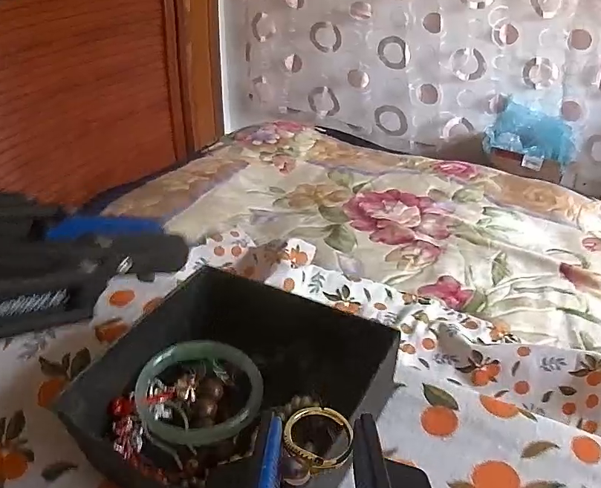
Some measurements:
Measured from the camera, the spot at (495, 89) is 69.2 inches away.
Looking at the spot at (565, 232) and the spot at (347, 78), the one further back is the spot at (347, 78).
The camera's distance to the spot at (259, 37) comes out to 82.7 inches.
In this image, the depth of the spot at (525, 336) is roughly 27.0 inches.
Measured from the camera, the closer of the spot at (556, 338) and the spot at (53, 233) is the spot at (53, 233).
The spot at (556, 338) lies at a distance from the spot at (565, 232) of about 17.3 inches.
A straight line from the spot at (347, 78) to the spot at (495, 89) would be 26.2 inches long.
